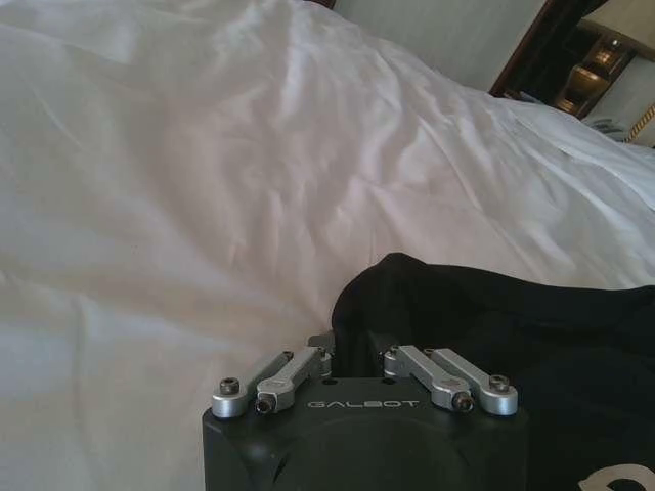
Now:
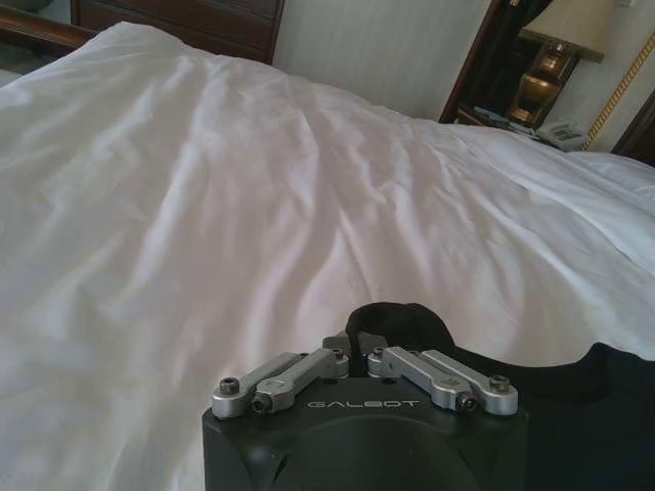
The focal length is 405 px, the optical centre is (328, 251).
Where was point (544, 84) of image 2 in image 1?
[594, 77]
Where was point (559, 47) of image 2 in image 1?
[615, 42]
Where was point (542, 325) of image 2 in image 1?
[580, 226]
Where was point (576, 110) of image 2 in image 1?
[622, 108]
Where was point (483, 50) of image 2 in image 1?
[536, 41]
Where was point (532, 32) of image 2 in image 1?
[592, 22]
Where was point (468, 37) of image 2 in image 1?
[522, 26]
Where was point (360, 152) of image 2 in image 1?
[427, 91]
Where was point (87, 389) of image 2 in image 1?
[271, 154]
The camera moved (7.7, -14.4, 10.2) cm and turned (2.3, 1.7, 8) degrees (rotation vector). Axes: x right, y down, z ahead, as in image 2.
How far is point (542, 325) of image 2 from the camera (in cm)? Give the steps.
Match in image 1: (580, 226)
Lens distortion: small
Without the rotation = (580, 226) rotated by (-2.3, -1.7, -8) degrees = (558, 209)
Disparity in y = 209 - 325 = -116 px
Pixels from centre = 209 - 251 = -42 px
Depth = (focal length * move down - pixels from centre * move ahead) / disparity = (405 * (-14.4) - (-42) * 10.2) / (-116) = (-5832 - (-428.4)) / (-116) = -5403.6 / (-116) = 46.6 cm
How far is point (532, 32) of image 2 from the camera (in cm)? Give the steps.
Match in image 1: (592, 22)
Lens distortion: small
Without the rotation = (592, 22) rotated by (-2.3, -1.7, -8) degrees = (538, 15)
Disparity in y = 15 - 32 = -17 px
Pixels from centre = 15 - 251 = -236 px
Depth = (focal length * move down - pixels from centre * move ahead) / disparity = (405 * (-14.4) - (-236) * 10.2) / (-17) = (-5832 - (-2407.2)) / (-17) = -3424.8 / (-17) = 201.5 cm
